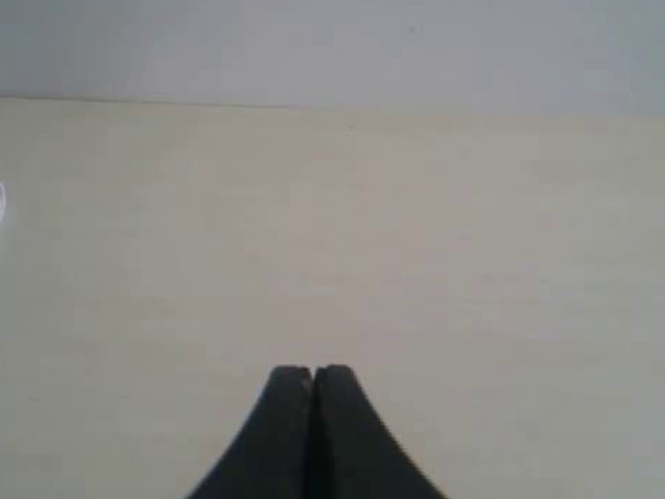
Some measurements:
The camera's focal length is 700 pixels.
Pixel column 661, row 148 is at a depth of 0.671 metres.
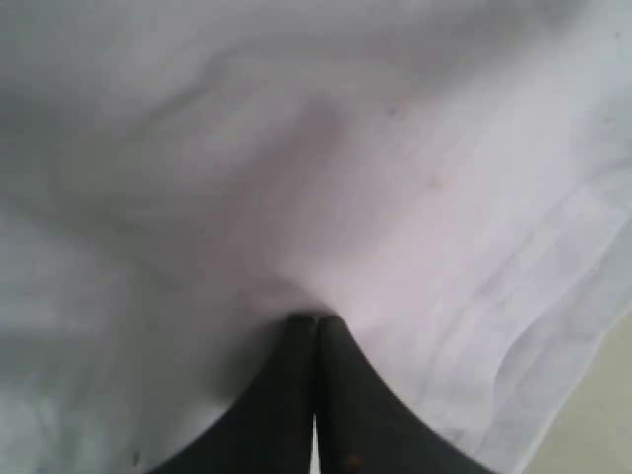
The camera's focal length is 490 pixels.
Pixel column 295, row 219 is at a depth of 0.113 metres.
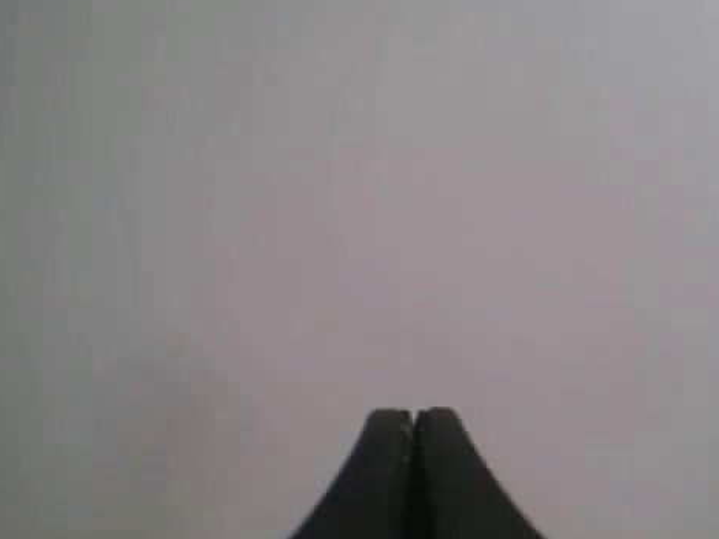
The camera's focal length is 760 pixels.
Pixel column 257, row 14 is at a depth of 0.526 metres.
